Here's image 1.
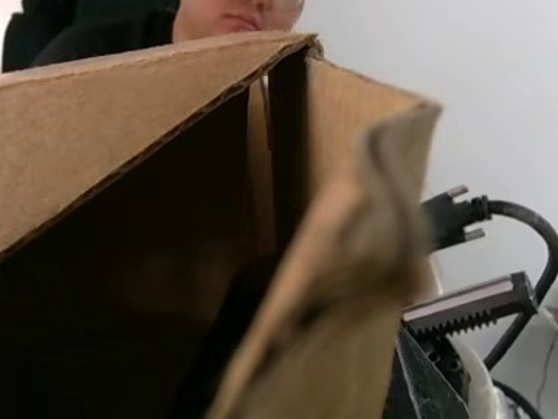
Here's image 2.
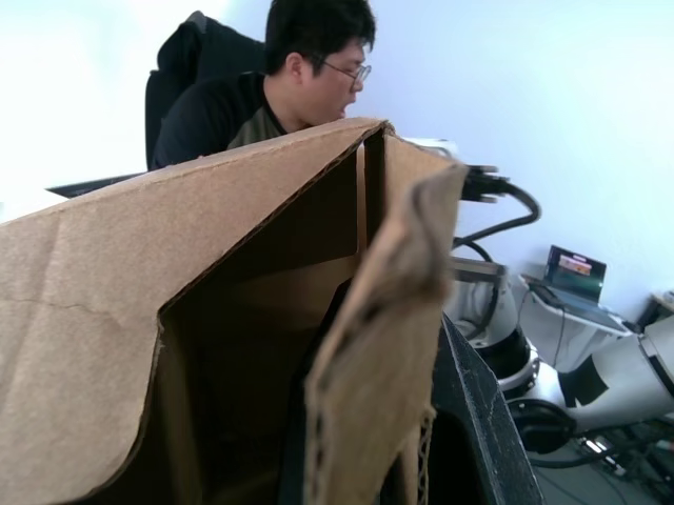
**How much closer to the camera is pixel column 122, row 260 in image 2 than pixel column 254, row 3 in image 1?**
790 mm.

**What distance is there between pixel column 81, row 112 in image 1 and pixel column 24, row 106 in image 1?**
6 mm.

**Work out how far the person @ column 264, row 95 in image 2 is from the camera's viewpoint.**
923 mm.

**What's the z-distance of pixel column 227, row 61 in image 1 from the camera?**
63 mm.

